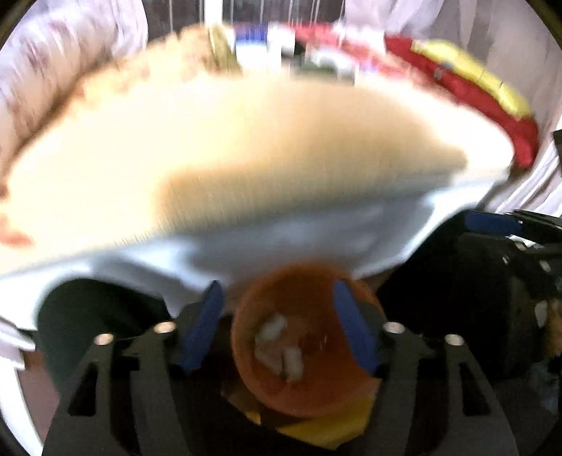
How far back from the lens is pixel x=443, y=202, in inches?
11.4 in
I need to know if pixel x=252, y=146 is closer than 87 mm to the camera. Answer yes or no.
No
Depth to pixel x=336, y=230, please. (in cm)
27.9 cm
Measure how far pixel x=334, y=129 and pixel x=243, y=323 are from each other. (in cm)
29.2 cm
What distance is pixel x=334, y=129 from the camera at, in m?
0.143 m
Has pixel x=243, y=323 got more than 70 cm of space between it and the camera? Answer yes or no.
No
